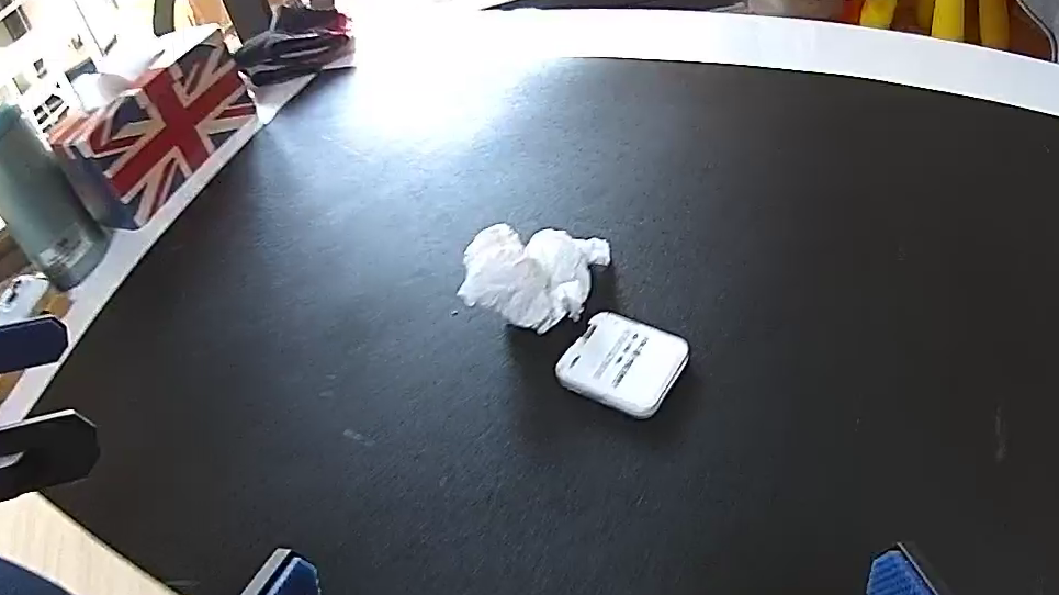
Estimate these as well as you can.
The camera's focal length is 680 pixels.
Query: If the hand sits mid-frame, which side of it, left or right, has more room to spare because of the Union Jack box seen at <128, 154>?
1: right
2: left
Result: 1
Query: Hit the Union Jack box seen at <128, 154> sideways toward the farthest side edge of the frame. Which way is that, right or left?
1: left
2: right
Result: 2
